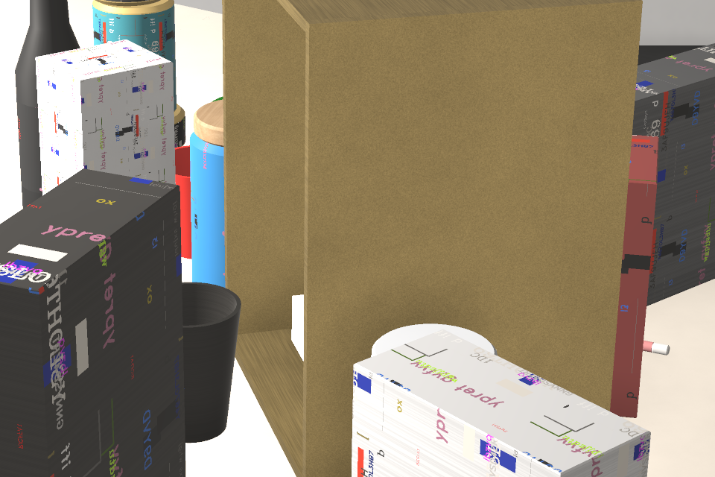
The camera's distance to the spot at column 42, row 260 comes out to 1.02 m.
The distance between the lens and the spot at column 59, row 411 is 1.03 m.
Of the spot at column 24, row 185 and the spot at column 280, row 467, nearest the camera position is the spot at column 280, row 467.
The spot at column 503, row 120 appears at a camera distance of 1.16 m.
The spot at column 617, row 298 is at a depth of 1.23 m.
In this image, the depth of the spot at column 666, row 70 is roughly 1.47 m.
